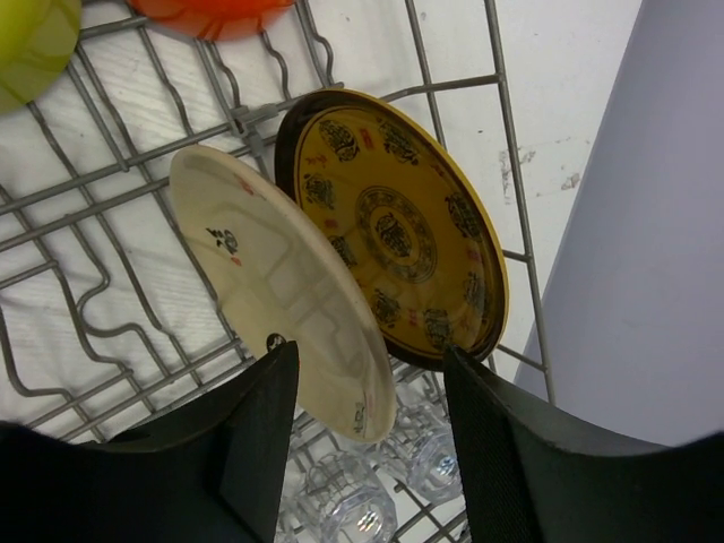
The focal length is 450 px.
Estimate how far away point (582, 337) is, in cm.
43.0
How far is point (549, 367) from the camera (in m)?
0.289
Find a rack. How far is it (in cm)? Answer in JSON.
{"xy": [94, 251], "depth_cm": 22.4}
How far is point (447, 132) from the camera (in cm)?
31.6
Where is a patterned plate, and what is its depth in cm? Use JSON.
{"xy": [390, 200], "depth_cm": 21.3}
